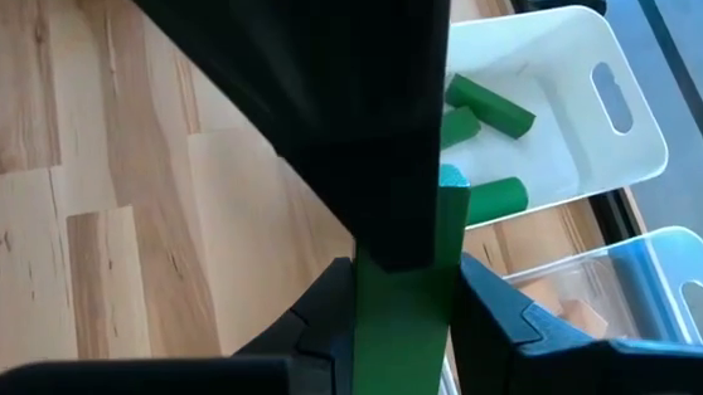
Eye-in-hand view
From this vantage point, how far off is the surface at (105, 238)? Give it in inches. Round it. Tell me briefly.
Answer:
Approximately 11 inches.
Does the green bar block @ (396, 346) lie beyond 7 inches of the camera? Return a boolean.
Answer:
false
Report the point-to-point distance between the surface at (105, 190) and the green bar block @ (396, 346). Give it in inches. Round it. Tell me briefly.
Answer:
~11 inches
Distance from the surface at (515, 351) to the surface at (383, 369)? Give it in inches. Round it. Answer in a sentence.
Answer:
The distance is about 2 inches.
